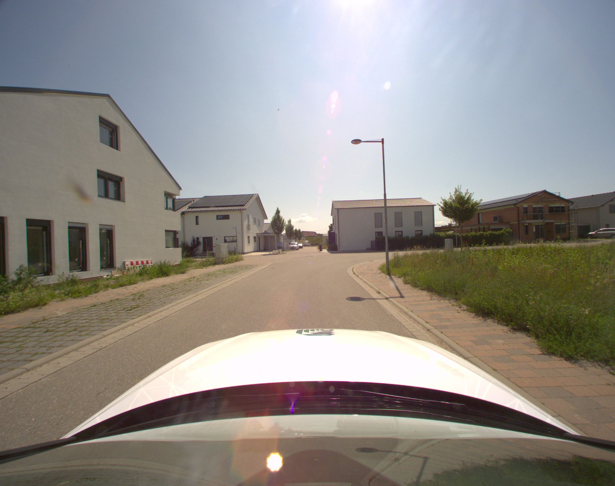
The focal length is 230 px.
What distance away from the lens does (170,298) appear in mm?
6297

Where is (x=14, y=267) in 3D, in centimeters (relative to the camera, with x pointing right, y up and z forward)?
(-1083, -93, 837)

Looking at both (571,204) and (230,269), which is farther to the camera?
(571,204)

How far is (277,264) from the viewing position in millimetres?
16669

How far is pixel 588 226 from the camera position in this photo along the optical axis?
38.1 m

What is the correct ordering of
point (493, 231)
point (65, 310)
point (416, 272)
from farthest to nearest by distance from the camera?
point (493, 231)
point (416, 272)
point (65, 310)

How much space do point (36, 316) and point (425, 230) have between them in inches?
1403

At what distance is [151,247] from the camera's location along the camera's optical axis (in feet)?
49.9

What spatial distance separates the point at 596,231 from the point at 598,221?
3.26 metres

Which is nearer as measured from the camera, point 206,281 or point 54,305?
point 54,305

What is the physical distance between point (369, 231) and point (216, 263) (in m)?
22.5

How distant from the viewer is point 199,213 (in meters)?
31.3

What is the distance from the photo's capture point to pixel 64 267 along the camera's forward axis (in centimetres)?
999

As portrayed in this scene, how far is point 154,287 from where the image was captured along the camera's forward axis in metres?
7.78

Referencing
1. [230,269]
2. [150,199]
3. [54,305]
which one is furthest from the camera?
[150,199]

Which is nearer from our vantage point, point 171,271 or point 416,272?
point 416,272

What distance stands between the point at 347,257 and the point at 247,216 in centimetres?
1705

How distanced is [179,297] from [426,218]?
110 feet

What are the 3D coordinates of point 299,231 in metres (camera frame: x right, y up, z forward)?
(-4.24, 3.36, 76.37)

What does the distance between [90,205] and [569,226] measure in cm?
5720

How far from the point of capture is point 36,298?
17.9 ft

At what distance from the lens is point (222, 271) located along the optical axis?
490 inches

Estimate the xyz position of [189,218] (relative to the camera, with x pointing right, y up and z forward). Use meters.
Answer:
(-16.62, 3.12, 31.36)
